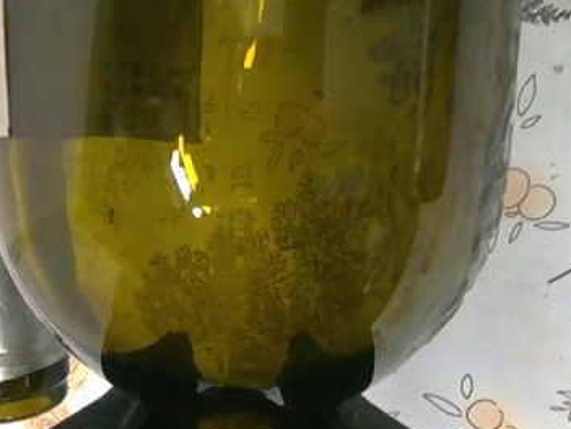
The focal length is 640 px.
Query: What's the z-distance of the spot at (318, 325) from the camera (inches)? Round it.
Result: It's roughly 3 in from the lens.
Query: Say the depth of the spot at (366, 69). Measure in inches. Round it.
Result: Looks like 3 in.
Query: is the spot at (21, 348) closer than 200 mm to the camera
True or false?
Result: True.
